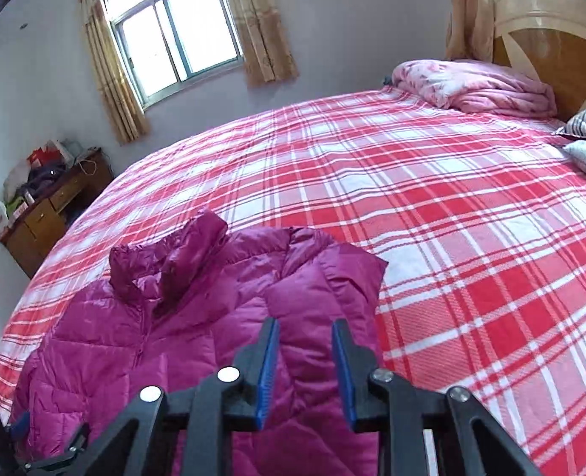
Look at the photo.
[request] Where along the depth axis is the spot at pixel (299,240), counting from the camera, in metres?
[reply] About 0.241 m.
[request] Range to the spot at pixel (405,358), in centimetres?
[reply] The spot at pixel (405,358) sits about 16.0 cm away.
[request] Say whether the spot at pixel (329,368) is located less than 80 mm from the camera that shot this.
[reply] No
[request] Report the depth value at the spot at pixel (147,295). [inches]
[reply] About 10.3 in.
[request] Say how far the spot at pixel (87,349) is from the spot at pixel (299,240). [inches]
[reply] Roughly 10.4 in.
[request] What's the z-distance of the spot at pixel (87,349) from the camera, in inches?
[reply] Depth: 7.9 in.
